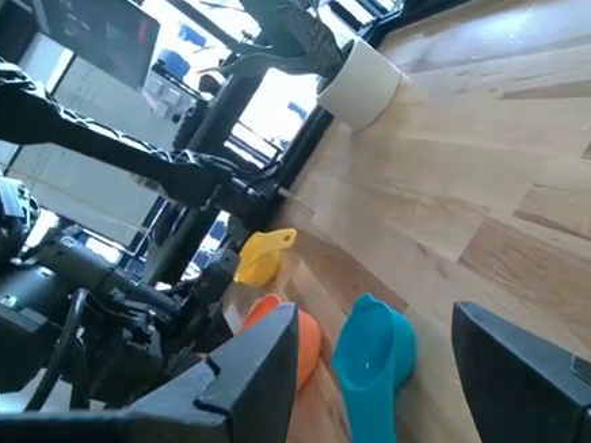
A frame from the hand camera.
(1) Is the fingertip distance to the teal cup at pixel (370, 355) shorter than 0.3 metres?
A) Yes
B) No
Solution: A) Yes
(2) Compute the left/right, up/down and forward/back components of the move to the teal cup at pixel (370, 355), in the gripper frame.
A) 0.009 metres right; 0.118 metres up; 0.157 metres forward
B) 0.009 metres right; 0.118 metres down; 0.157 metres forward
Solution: B) 0.009 metres right; 0.118 metres down; 0.157 metres forward
